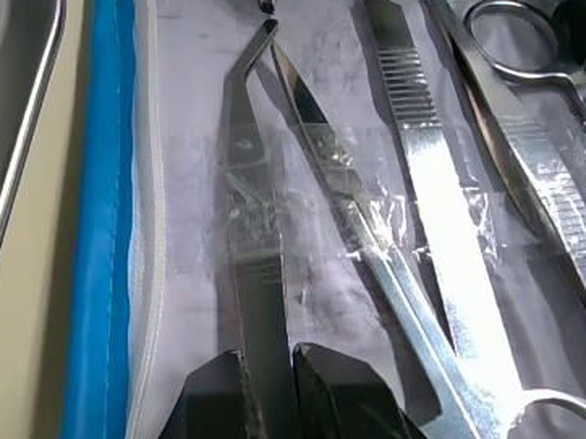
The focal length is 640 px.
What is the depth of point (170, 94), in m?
0.144
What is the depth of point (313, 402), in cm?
8.5
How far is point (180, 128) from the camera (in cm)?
13.9
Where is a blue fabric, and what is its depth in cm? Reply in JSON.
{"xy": [97, 365], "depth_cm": 11.0}
